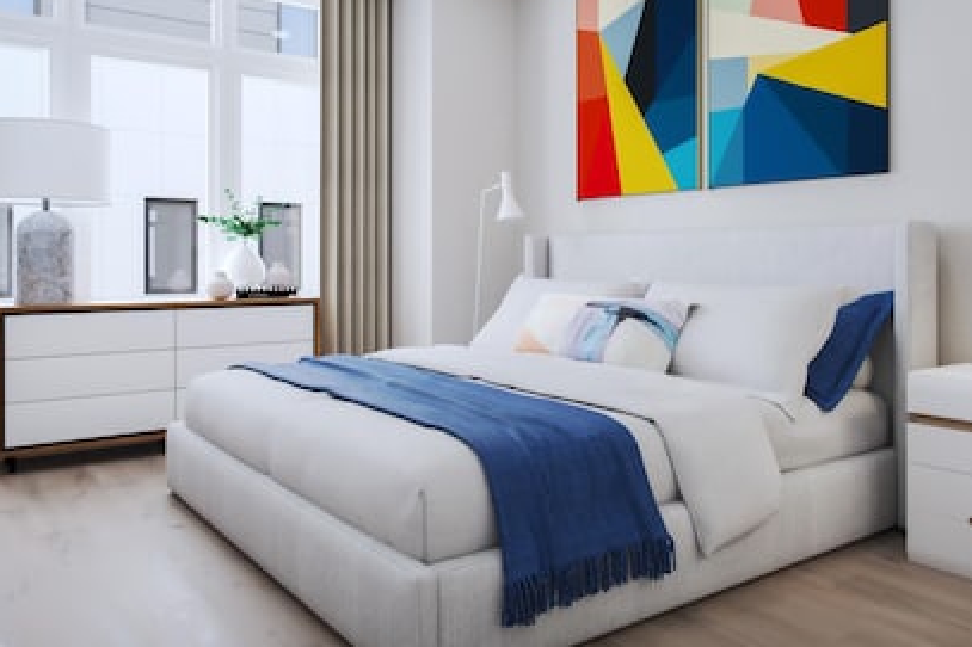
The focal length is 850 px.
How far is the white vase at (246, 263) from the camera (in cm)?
442.2
